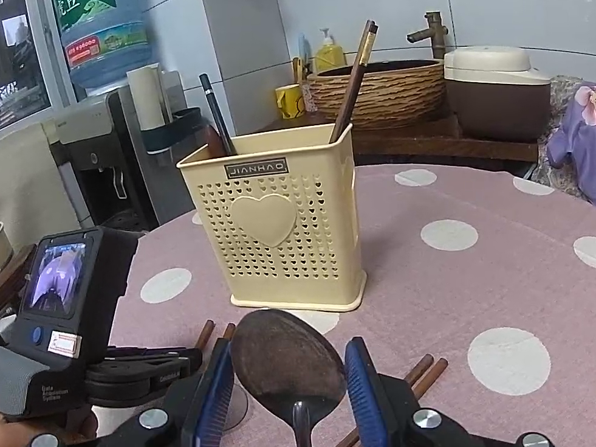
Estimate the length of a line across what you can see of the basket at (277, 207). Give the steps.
Actual size ~ 13.3 cm
Edges: (206, 231), (356, 215)
Size in the image = sqrt((356 - 206)**2 + (231 - 215)**2) = 151 px
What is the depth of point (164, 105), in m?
0.865
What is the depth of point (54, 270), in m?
0.193
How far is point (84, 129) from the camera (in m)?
0.893
